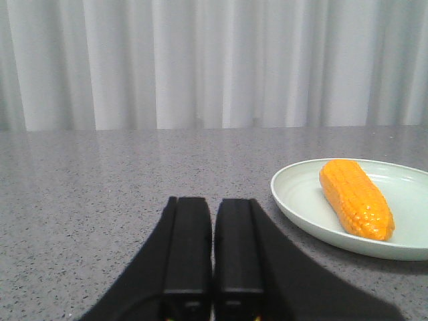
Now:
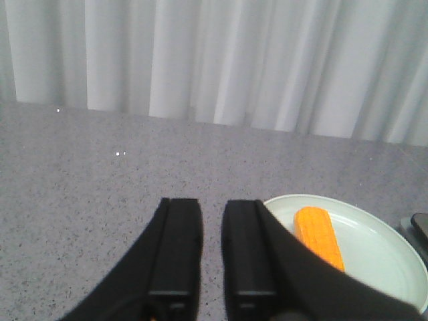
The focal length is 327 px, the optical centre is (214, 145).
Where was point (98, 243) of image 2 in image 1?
[110, 218]
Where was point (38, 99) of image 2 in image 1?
[47, 129]
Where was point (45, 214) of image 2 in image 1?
[54, 203]
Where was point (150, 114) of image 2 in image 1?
[158, 128]
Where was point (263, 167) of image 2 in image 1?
[279, 152]
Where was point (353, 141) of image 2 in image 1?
[369, 127]
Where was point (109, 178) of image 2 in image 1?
[119, 173]
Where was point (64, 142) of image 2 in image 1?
[73, 154]
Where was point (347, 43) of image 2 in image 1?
[342, 30]
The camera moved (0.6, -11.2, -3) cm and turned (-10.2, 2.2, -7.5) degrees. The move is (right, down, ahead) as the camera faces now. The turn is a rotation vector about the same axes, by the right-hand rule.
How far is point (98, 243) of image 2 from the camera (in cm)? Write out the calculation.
In image 1: (110, 218)
Lens distortion: small
With the camera's turn undone = (110, 218) rotated by (10.2, -2.2, 7.5) degrees = (93, 145)
Shift in y = 145 − 243 = -98 px
Pixels from centre = 145 − 145 = 0 px
Depth = (focal length × move down − pixels from centre × move ahead) ÷ shift = (327 × (-11.2) − 0 × (-3)) ÷ (-98) = (-3662.4 − 0) ÷ (-98) = -3662.4 ÷ (-98) = 37.4 cm
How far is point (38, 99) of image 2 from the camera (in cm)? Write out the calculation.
In image 1: (47, 129)
Lens distortion: small
With the camera's turn undone = (47, 129) rotated by (10.2, -2.2, 7.5) degrees = (33, 45)
Shift in y = 45 − 99 = -54 px
Pixels from centre = 45 − 145 = -100 px
Depth = (focal length × move down − pixels from centre × move ahead) ÷ shift = (327 × (-11.2) − (-100) × (-3)) ÷ (-54) = (-3662.4 − 300) ÷ (-54) = -3962.4 ÷ (-54) = 73.4 cm
